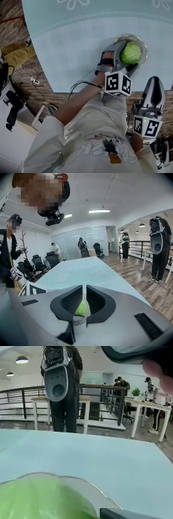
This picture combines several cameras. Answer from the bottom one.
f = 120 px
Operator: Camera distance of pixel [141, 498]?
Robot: 0.177 m
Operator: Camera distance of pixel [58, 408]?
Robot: 1.638 m
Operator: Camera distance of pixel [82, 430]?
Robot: 2.623 m
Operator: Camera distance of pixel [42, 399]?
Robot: 1.868 m
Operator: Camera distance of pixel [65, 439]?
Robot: 0.334 m
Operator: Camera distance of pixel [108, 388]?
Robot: 2.870 m
